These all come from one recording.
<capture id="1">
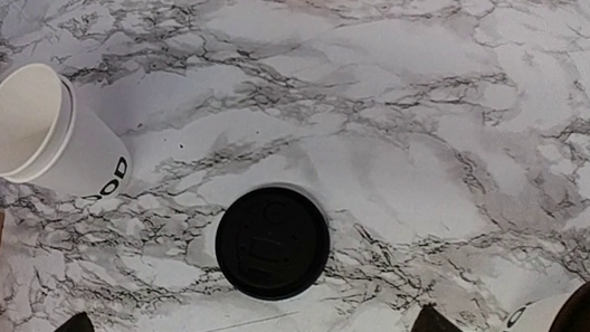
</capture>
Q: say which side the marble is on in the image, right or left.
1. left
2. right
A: 2. right
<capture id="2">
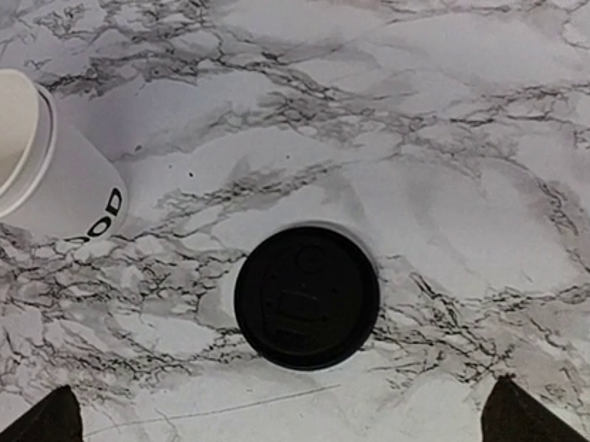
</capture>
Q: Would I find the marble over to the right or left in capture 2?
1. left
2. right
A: 2. right
